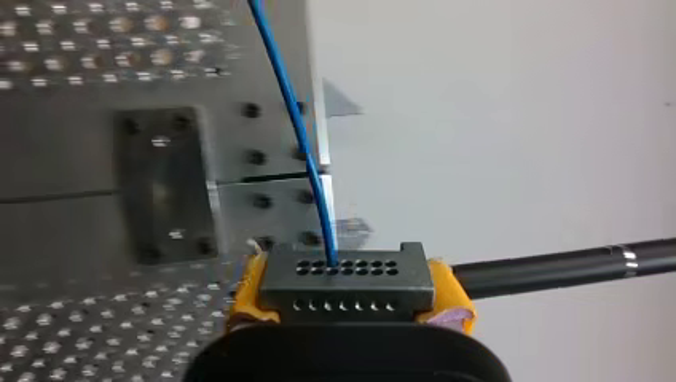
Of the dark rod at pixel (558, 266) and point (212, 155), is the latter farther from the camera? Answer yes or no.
No.
